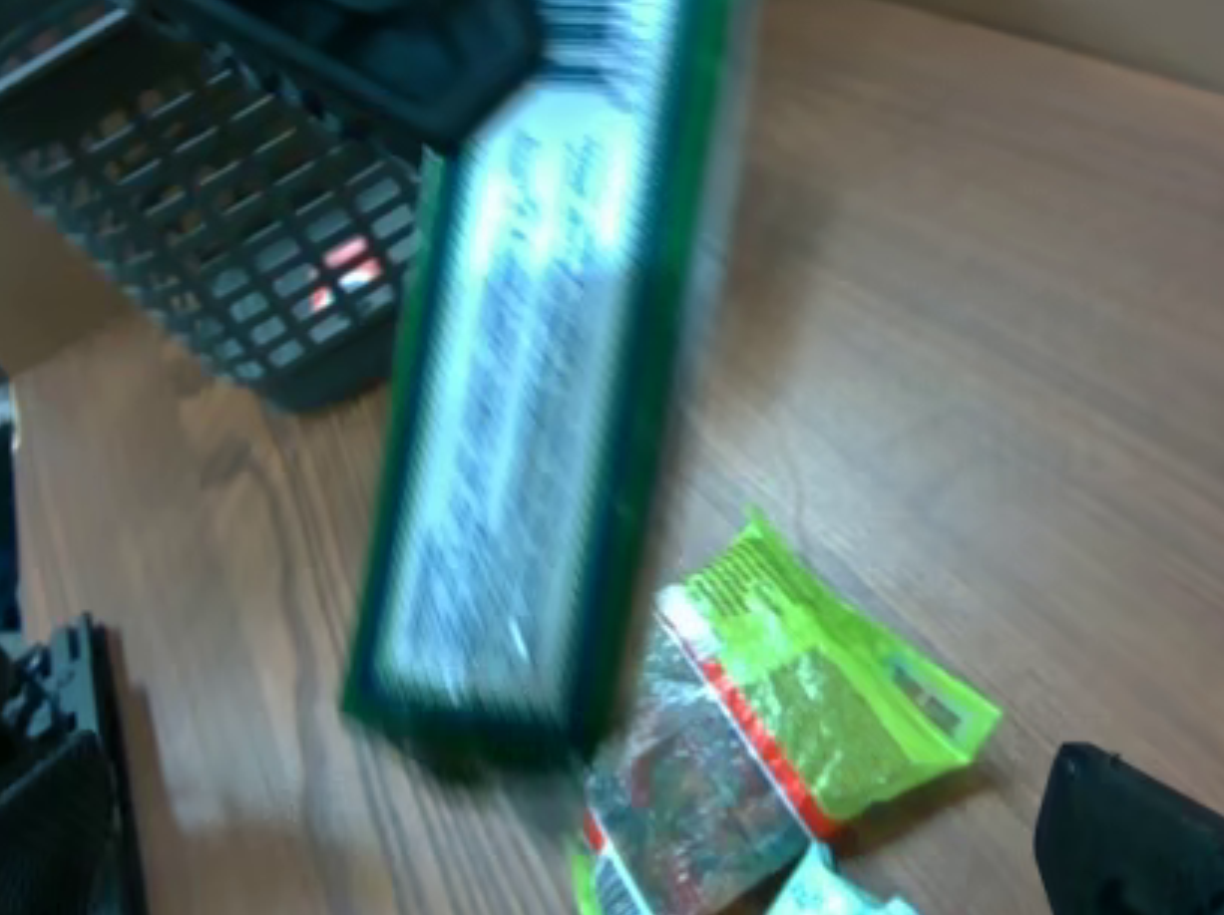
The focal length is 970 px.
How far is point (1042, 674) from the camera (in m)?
0.382
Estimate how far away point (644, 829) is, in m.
0.368
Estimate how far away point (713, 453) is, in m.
0.521
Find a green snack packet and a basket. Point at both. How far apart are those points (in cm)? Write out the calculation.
Green snack packet: pixel (800, 719), depth ≈ 37.3 cm
Basket: pixel (228, 201), depth ≈ 57.0 cm
Offset across the image ≈ 38.1 cm
Depth offset = 57.0 - 37.3 = 19.7 cm
Total distance = √(offset across the image² + depth offset²) = √(38.1² + 19.7²) = 42.9 cm
